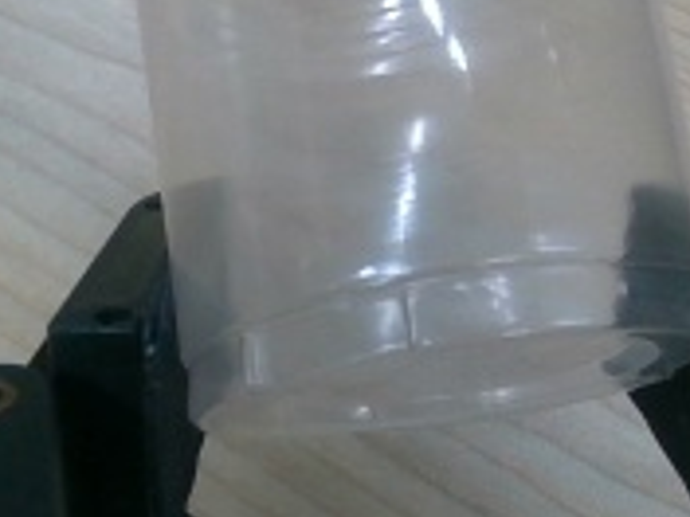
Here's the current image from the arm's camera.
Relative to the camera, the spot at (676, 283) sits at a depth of 7.4 cm.
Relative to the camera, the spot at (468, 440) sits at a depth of 15.9 cm.
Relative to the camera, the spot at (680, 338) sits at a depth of 7.4 cm.
